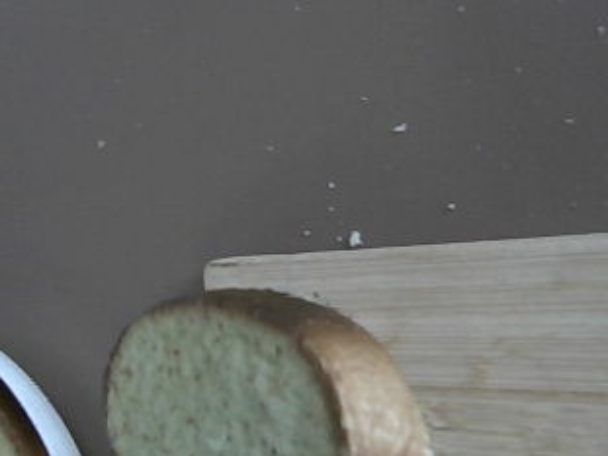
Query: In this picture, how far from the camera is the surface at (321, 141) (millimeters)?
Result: That's 282 millimeters.
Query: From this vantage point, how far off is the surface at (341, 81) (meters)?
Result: Looks like 0.277 meters.
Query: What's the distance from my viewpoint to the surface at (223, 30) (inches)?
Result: 11.8 inches, roughly.
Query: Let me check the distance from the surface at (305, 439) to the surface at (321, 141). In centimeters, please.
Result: It comes to 13.5 centimeters.
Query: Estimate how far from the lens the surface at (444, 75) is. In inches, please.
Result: It's about 10.2 inches away.
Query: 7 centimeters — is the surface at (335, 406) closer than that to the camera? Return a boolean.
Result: false
